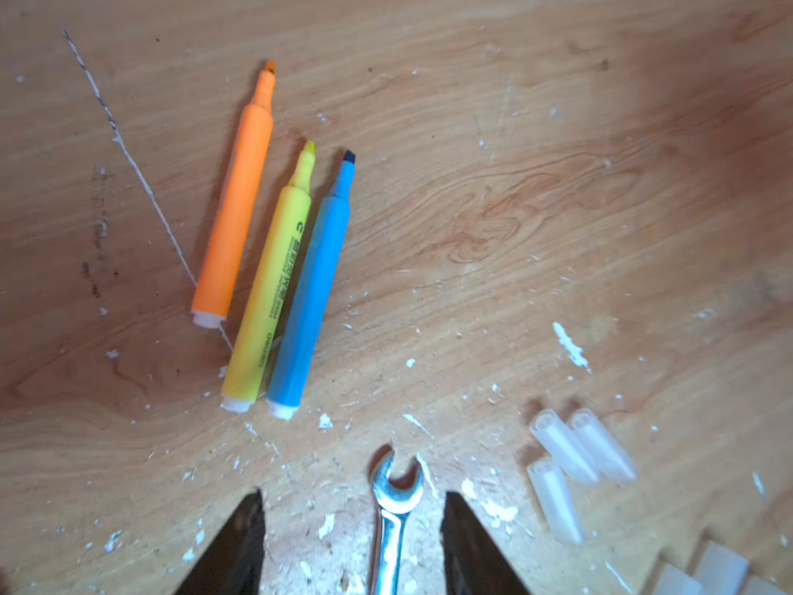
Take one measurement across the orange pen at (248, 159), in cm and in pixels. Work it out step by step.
Actual span ≈ 12.6 cm
Endpoints: (205, 326), (274, 62)
Span in the image = √((274 - 205)² + (326 - 62)²) = 273 px
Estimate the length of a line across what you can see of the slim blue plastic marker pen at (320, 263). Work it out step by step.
Actual span ≈ 12.3 cm
Endpoints: (278, 417), (351, 152)
Span in the image = √((351 - 278)² + (417 - 152)²) = 275 px
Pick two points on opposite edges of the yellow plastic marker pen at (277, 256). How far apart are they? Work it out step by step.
Actual span ≈ 12.5 cm
Endpoints: (234, 412), (310, 140)
Span in the image = √((310 - 234)² + (412 - 140)²) = 282 px
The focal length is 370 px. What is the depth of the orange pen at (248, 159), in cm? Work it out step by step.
Distance from the camera = focal length · actual span / span in the image = 370 · 12.6 / 273 = 17.1 cm
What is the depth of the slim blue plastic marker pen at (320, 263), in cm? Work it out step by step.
Distance from the camera = focal length · actual span / span in the image = 370 · 12.3 / 275 = 16.5 cm
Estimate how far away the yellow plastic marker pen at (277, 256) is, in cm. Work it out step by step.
Distance from the camera = focal length · actual span / span in the image = 370 · 12.5 / 282 = 16.4 cm
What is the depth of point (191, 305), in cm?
17.3
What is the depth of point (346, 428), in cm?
18.0
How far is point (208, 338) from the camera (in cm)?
17.3
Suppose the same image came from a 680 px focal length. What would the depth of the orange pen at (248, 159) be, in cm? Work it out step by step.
Distance from the camera = focal length · actual span / span in the image = 680 · 12.6 / 273 = 31.4 cm
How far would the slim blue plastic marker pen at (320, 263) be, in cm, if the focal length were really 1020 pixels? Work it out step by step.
Distance from the camera = focal length · actual span / span in the image = 1020 · 12.3 / 275 = 45.6 cm
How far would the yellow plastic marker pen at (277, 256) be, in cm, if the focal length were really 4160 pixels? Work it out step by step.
Distance from the camera = focal length · actual span / span in the image = 4160 · 12.5 / 282 = 184.4 cm
